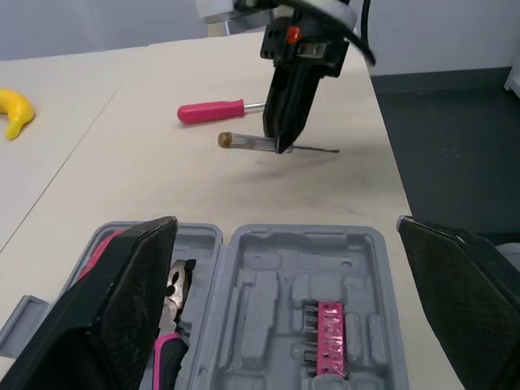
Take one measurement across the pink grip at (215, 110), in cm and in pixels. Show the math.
Actual size ≈ 8.3 cm
Edge pixels: (177, 116), (243, 107)
Size in the image = √((243 - 177)² + (116 - 107)²) = 67 px
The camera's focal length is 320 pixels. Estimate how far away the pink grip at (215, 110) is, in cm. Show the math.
Depth = focal length · actual size / size in the image = 320 · 8.3 / 67 = 39.6 cm
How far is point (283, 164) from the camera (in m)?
0.332
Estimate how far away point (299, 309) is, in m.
0.217
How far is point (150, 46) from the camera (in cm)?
60.7
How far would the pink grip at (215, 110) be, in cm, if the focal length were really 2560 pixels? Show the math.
Depth = focal length · actual size / size in the image = 2560 · 8.3 / 67 = 317.1 cm
